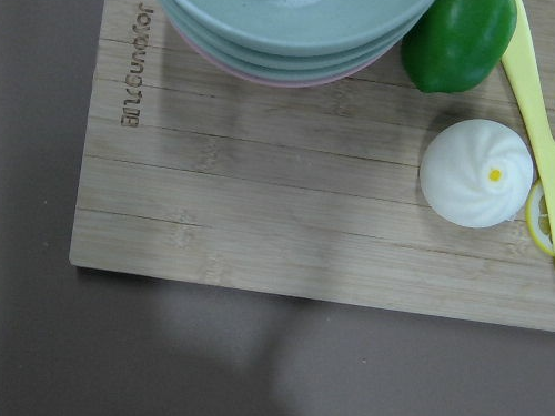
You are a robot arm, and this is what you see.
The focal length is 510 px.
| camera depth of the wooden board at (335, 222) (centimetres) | 30.3 |
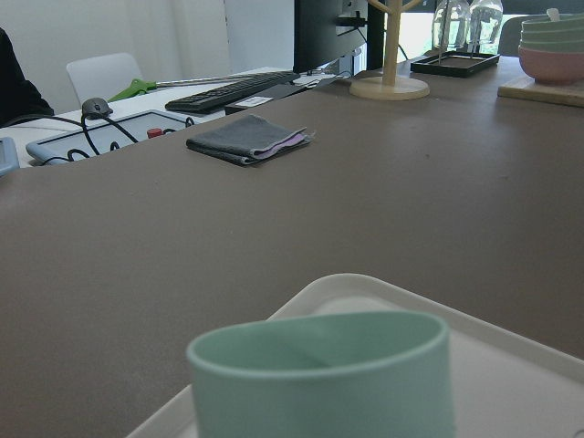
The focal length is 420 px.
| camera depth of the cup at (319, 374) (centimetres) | 14.5 |
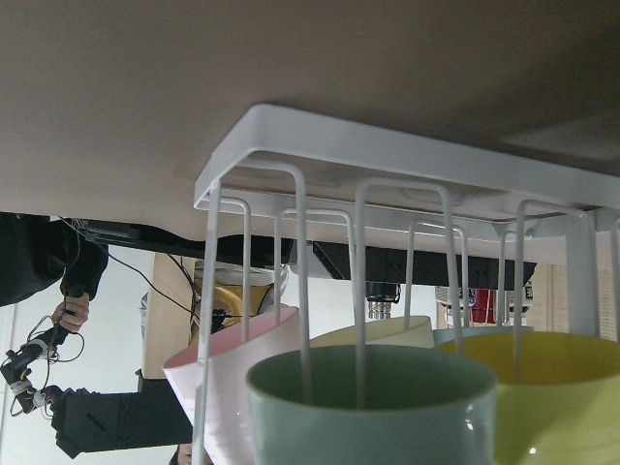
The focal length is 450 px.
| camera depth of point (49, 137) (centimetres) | 19.0 |
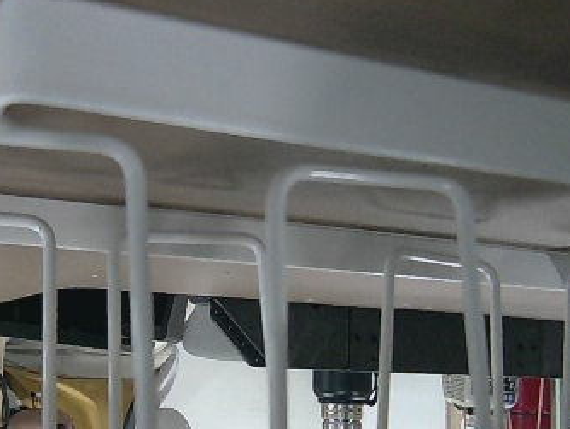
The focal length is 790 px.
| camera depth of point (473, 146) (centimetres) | 13.8 |
